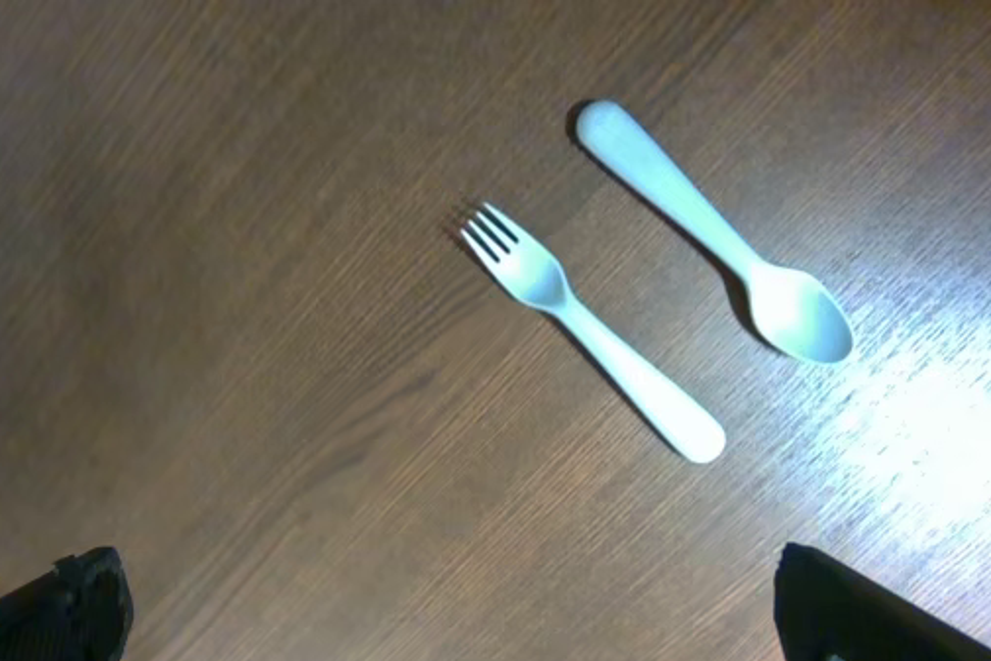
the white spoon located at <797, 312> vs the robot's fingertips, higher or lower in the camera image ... higher
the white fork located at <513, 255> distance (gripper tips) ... 21.7 centimetres
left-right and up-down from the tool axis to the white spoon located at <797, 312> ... right: 16.2 centimetres, down: 3.2 centimetres
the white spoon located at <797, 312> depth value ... 28.7 centimetres
